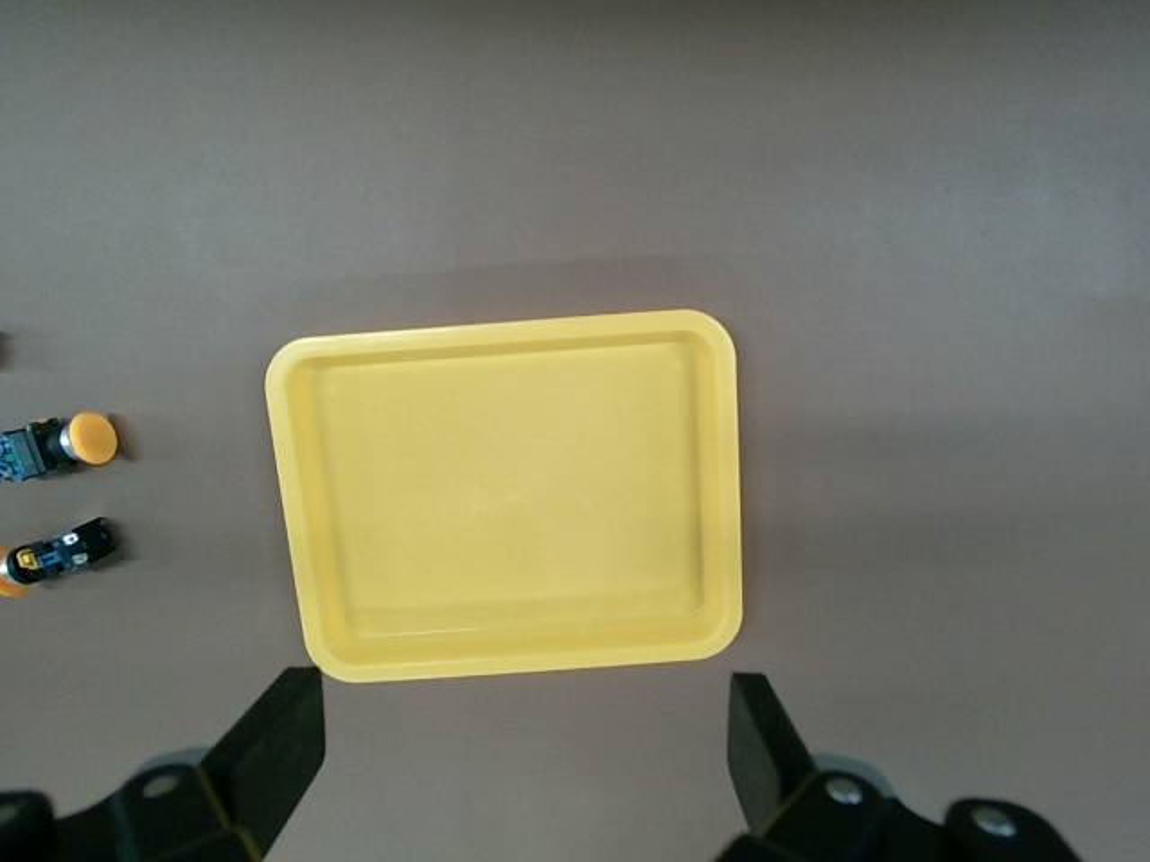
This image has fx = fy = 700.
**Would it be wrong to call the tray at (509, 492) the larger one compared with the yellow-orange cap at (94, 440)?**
No.

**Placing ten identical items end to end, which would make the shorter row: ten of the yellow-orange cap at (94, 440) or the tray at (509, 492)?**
The yellow-orange cap.

